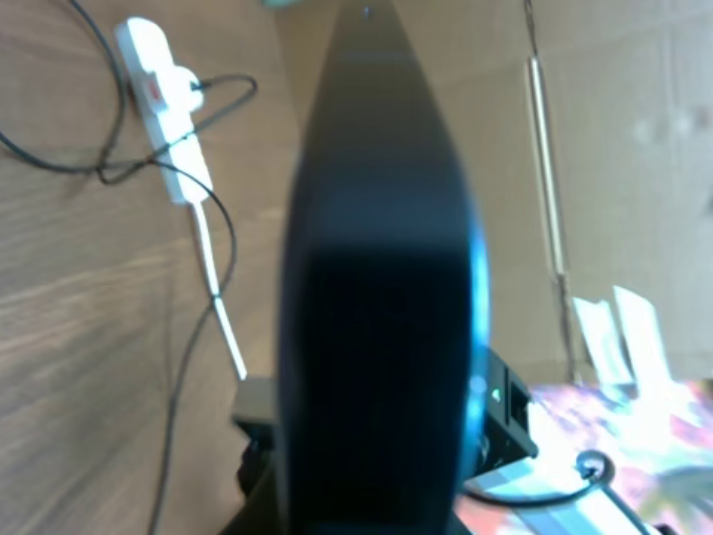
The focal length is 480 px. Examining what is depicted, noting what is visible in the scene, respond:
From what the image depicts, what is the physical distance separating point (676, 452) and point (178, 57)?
1.116m

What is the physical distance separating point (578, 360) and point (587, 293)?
0.451ft

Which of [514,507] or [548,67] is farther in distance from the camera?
[548,67]

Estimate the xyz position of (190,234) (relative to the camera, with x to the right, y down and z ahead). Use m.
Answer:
(-0.208, -0.042, 0.597)

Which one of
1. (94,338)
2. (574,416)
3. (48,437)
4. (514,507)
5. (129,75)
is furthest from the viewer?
(574,416)

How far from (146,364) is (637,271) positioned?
0.822 m

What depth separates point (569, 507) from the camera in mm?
351

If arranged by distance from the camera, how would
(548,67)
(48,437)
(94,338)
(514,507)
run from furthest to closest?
(548,67) → (94,338) → (48,437) → (514,507)

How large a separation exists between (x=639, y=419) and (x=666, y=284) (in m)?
0.281

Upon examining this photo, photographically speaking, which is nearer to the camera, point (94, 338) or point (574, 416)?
point (94, 338)

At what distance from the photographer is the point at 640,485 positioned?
99.3 cm

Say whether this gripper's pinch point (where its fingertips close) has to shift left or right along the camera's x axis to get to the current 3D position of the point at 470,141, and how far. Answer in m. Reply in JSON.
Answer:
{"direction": "right", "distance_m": 0.212}

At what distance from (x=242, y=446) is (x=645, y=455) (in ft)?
2.654

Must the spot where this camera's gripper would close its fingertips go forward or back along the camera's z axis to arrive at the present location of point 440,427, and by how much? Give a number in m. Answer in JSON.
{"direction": "back", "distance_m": 0.046}

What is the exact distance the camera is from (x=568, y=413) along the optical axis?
0.994 metres

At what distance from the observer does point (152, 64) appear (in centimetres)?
52.5

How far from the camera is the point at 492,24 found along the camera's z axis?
0.832 meters

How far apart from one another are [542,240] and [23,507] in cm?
84.7

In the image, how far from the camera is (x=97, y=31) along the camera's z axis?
49.2 cm

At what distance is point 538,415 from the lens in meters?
0.366

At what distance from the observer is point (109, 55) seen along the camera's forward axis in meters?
0.506

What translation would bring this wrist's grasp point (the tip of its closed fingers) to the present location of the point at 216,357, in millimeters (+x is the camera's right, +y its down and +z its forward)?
(-175, 82, 518)

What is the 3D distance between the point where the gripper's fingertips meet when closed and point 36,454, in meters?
0.397

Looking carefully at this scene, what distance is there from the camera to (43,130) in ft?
1.381

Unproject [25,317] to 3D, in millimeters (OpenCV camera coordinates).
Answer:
(-272, 41, 382)

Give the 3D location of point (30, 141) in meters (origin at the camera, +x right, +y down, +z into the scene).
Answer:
(-0.286, -0.110, 0.407)
